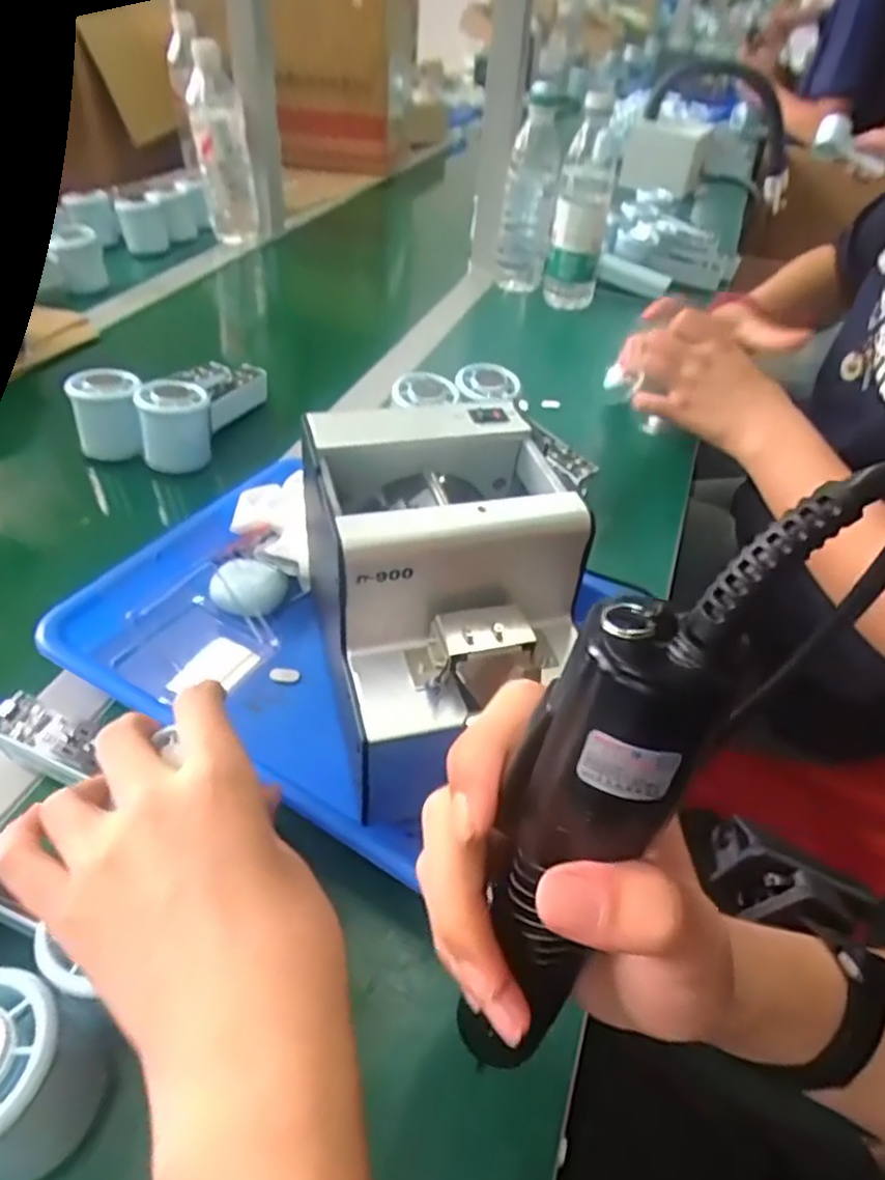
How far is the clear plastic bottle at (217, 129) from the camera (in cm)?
93.3
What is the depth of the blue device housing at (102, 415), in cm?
59.8
